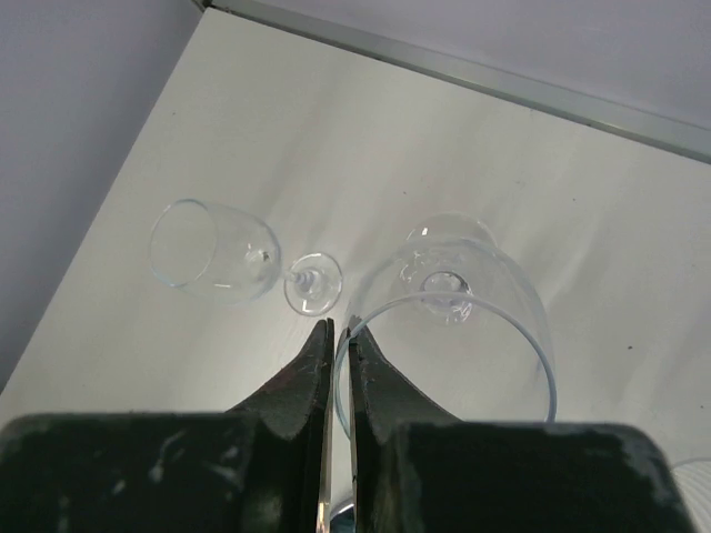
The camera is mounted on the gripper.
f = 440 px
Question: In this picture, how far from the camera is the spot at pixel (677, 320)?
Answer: around 344 millimeters

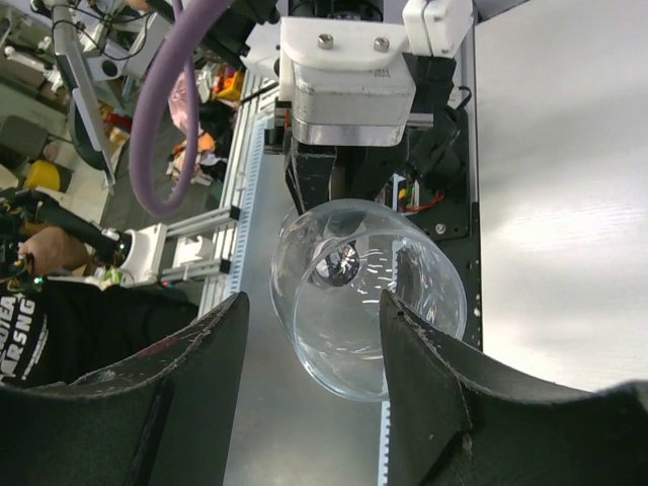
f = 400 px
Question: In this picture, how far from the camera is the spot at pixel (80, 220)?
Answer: around 928 millimeters

